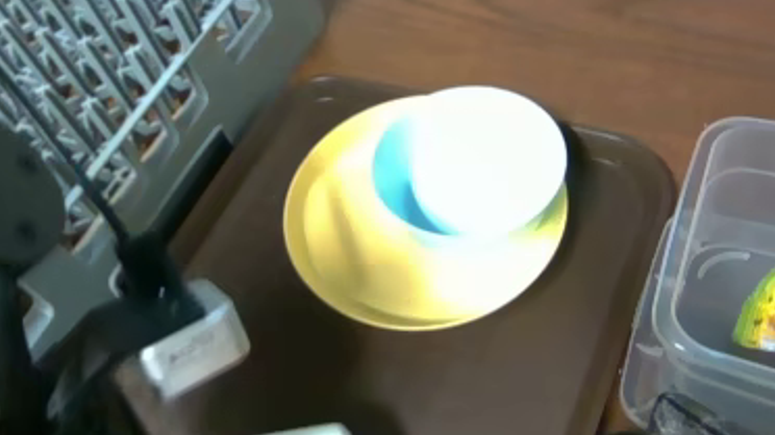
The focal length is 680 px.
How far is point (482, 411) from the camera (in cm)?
37.8
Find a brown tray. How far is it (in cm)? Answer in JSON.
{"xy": [467, 404], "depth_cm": 38.2}
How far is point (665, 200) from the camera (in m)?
0.42
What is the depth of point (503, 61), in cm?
52.5
